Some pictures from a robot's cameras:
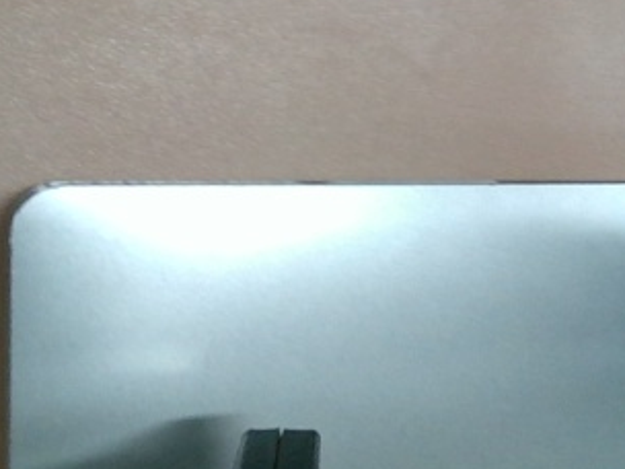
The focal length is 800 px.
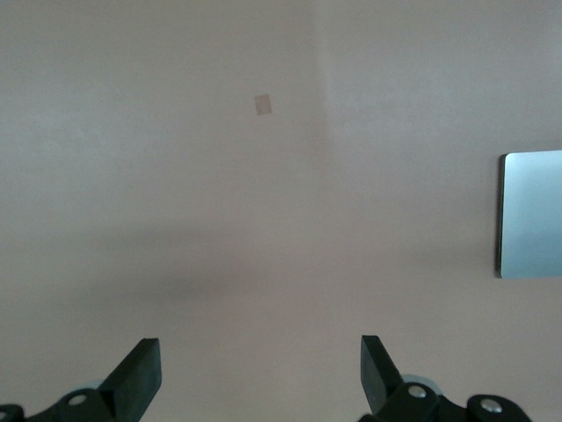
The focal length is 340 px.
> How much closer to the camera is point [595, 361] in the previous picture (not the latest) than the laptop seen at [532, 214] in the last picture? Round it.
0.32 meters.
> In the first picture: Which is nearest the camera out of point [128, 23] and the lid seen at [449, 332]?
Point [128, 23].
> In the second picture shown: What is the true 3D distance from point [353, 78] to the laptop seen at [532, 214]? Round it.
0.37 meters.
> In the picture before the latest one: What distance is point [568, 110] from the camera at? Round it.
0.23 meters.
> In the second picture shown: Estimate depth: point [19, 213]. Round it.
0.56 meters.
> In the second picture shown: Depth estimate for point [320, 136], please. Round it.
0.54 meters.
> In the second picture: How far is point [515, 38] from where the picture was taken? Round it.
0.52 meters.
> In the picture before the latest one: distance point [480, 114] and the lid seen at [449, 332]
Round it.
0.06 meters.
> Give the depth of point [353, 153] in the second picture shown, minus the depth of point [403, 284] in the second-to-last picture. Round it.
0.34 meters.
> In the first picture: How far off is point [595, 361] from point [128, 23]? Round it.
0.16 meters.
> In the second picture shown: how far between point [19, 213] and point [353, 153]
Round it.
0.56 meters.
